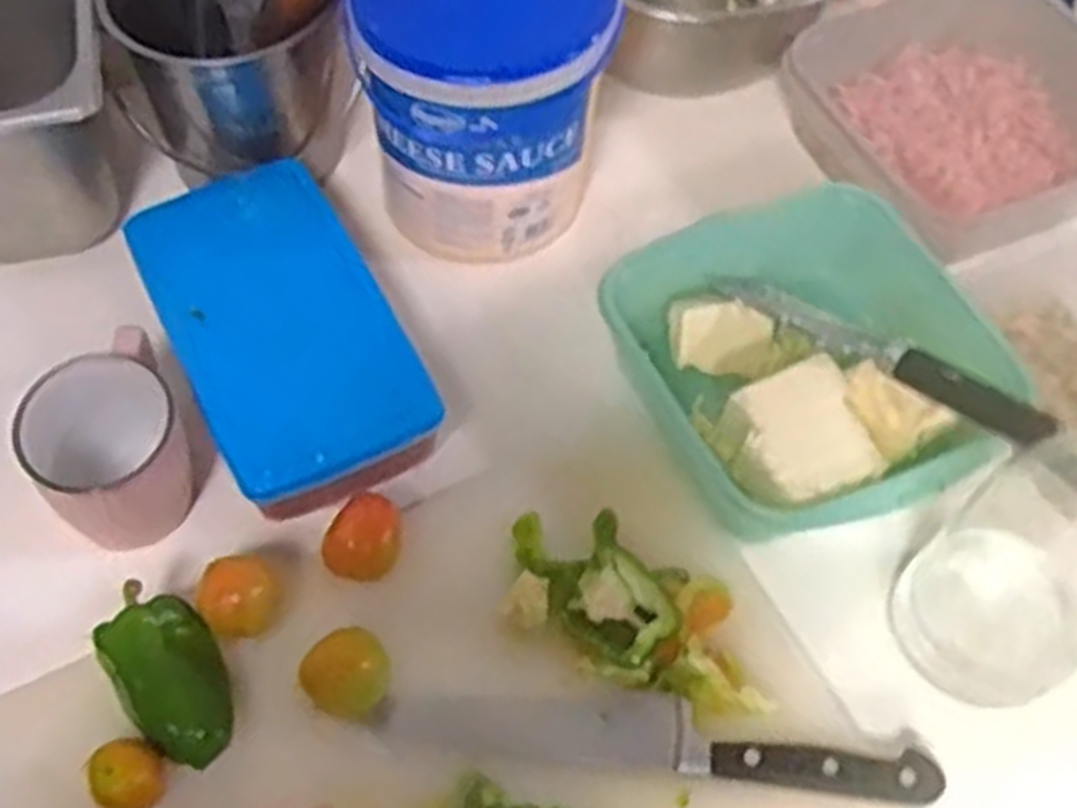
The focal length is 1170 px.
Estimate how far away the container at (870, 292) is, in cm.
69.0
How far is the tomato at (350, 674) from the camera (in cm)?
62.0
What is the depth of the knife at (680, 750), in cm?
60.2
